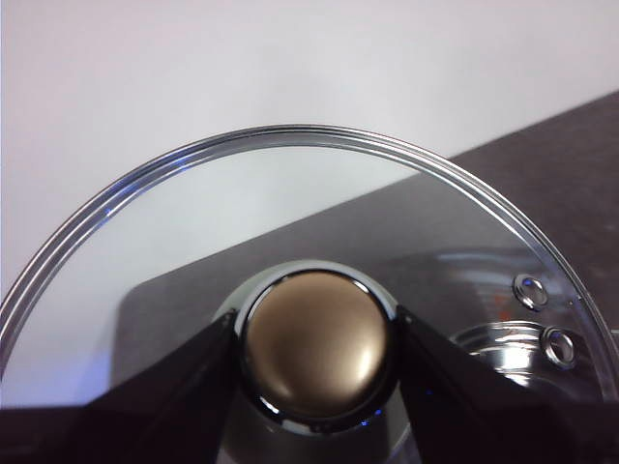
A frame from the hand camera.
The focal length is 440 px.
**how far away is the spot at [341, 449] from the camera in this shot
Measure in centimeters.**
12.0 centimeters.

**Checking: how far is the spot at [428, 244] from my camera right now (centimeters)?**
19.3 centimeters.

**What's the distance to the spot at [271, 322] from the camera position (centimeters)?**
11.0 centimeters.

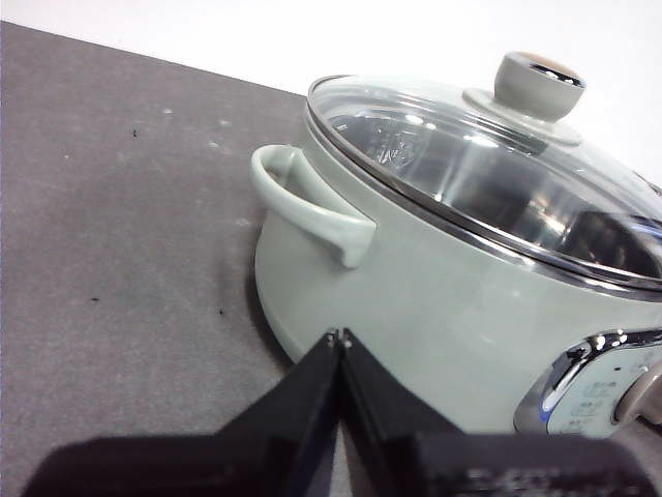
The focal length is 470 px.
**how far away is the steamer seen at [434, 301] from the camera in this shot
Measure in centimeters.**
19.6 centimeters.

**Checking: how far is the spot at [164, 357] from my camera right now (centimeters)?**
26.3 centimeters.

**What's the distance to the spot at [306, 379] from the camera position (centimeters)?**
9.8 centimeters.

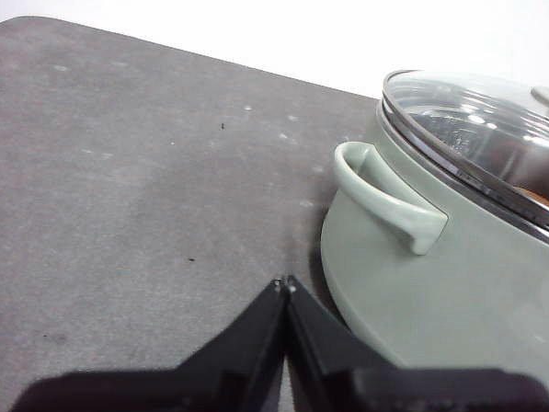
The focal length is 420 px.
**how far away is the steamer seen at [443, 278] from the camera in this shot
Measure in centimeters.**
19.8 centimeters.

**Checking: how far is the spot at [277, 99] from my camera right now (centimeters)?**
63.5 centimeters.

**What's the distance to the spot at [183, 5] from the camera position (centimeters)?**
69.3 centimeters.

